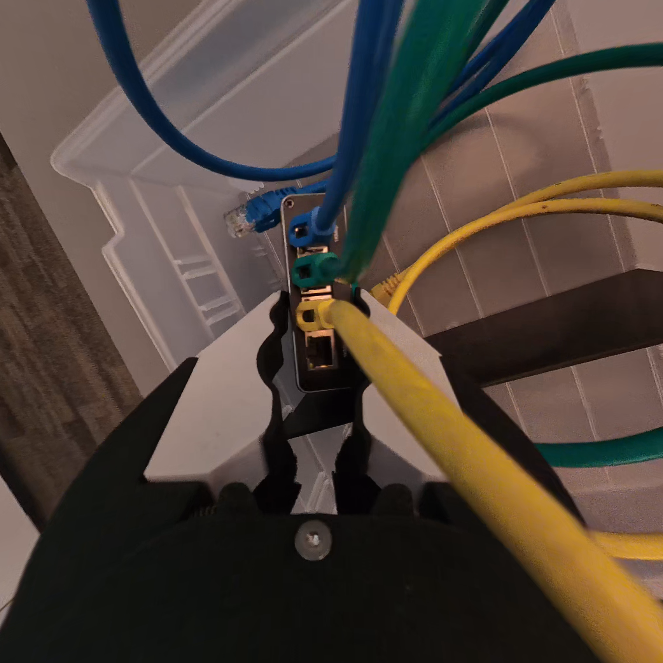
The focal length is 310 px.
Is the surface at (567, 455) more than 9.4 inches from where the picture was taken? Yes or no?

no

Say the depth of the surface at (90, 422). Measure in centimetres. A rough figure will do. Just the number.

146

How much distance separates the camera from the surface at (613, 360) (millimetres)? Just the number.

179

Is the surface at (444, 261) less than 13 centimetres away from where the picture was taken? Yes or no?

no

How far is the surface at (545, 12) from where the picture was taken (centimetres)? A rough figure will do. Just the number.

11

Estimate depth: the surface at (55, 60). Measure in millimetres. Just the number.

200

